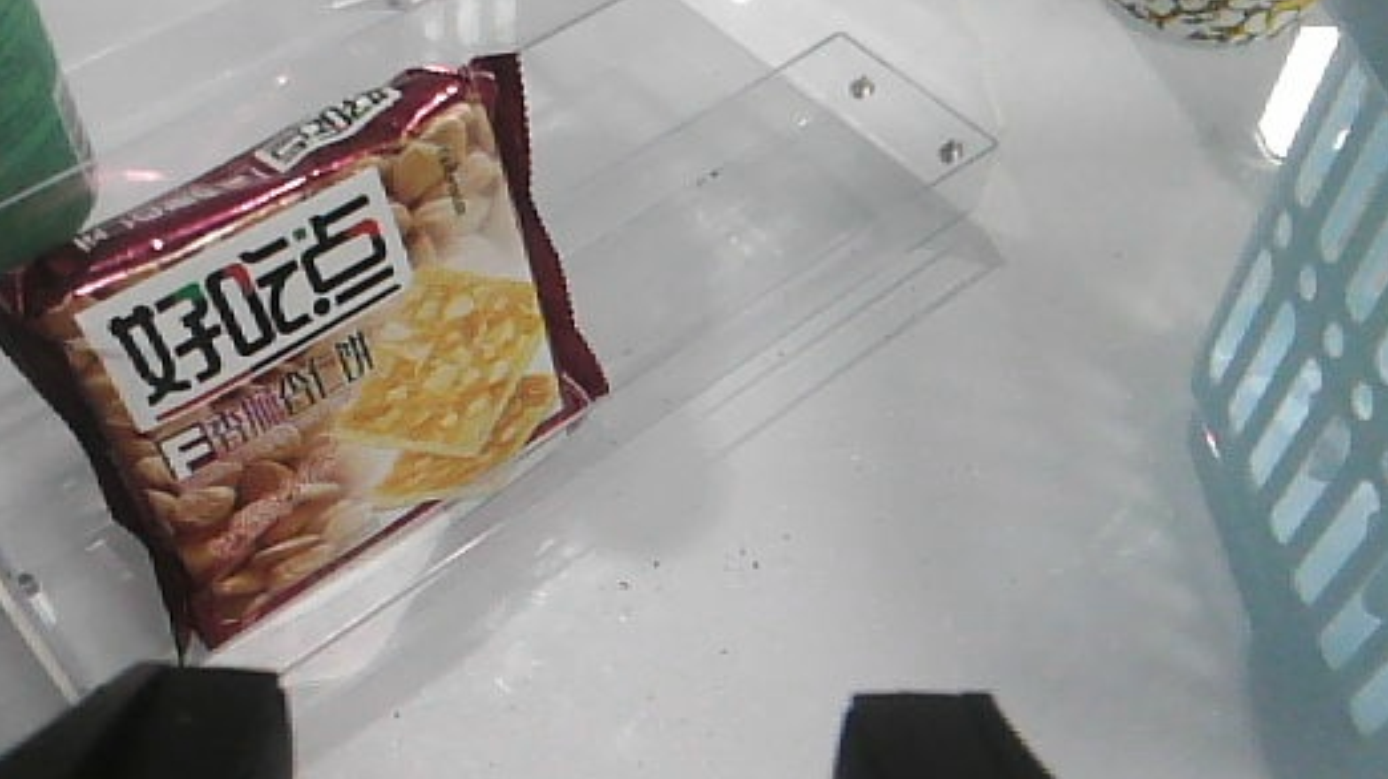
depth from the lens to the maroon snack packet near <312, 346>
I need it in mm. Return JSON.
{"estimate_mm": 329}
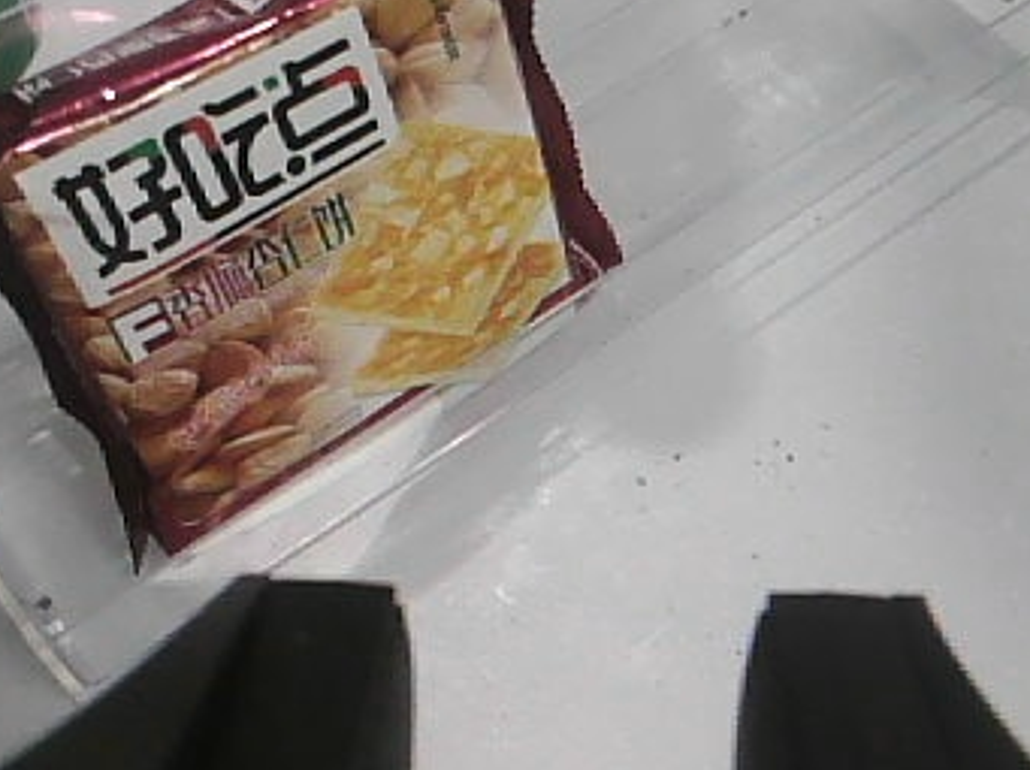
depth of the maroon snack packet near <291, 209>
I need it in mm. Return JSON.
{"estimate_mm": 330}
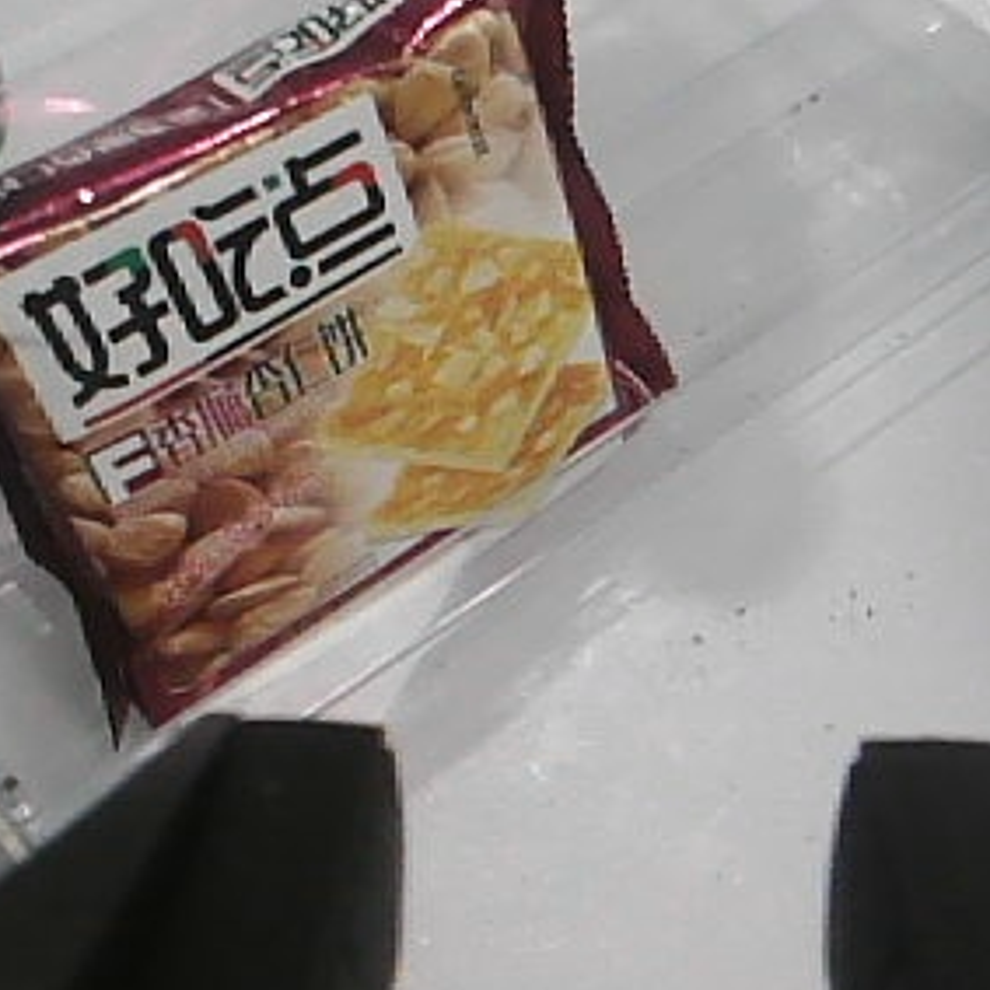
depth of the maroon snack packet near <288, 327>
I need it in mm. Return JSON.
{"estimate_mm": 331}
